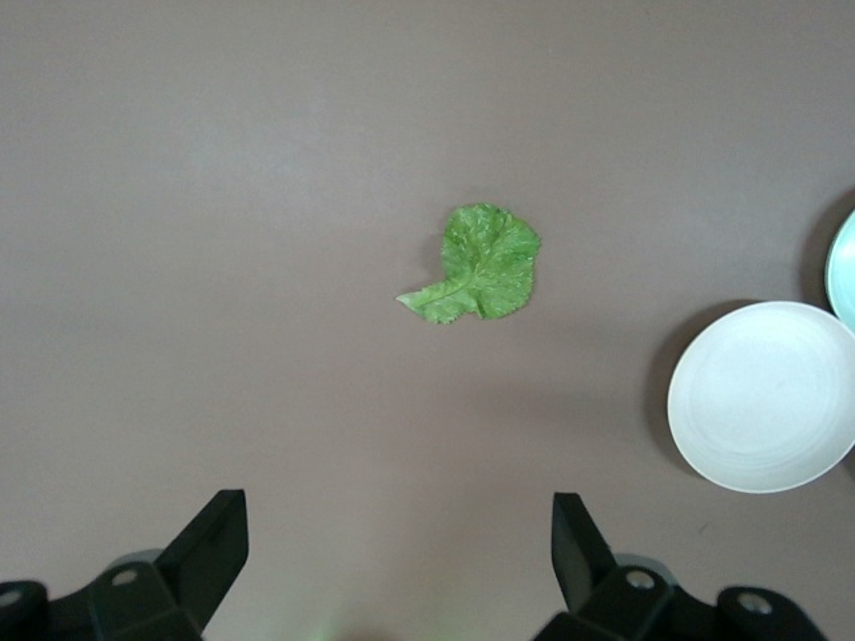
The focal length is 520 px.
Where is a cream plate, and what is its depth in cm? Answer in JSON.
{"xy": [762, 394], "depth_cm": 59.5}
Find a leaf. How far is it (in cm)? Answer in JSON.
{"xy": [490, 247], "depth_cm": 57.8}
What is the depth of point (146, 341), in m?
0.626
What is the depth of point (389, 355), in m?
0.618
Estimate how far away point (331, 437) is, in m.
0.638
